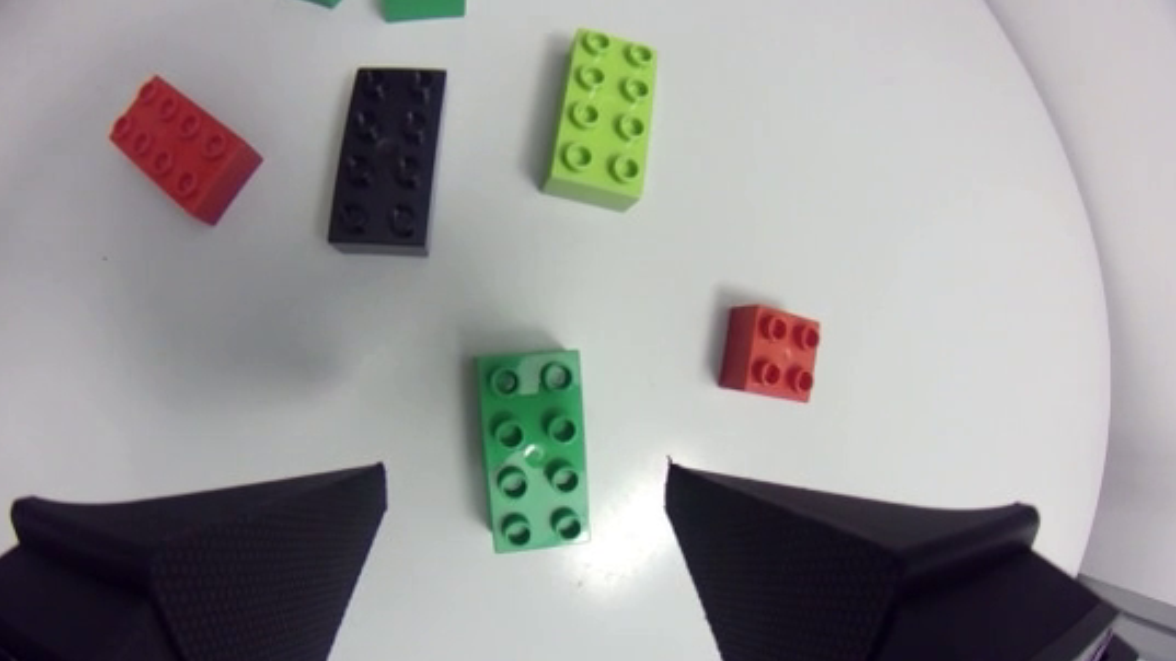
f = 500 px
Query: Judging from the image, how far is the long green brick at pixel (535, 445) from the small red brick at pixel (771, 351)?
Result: 9.0 centimeters
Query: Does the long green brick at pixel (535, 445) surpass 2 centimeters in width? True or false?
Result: True
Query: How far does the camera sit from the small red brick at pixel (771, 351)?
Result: 16.4 centimeters
